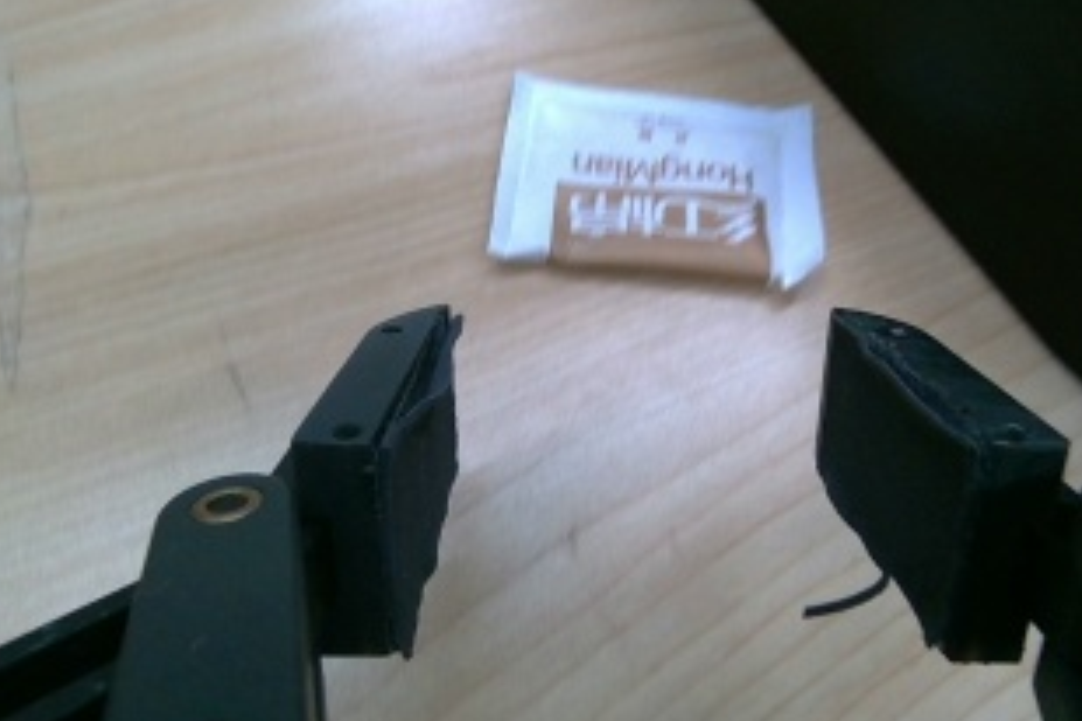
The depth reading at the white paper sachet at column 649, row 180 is 16.0 cm.
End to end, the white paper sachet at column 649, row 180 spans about 6.8 cm.
